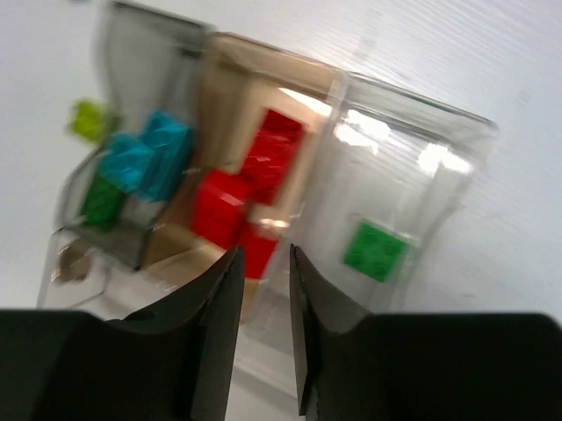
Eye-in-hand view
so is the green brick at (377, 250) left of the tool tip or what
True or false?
false
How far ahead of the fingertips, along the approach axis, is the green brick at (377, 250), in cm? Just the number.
4.3
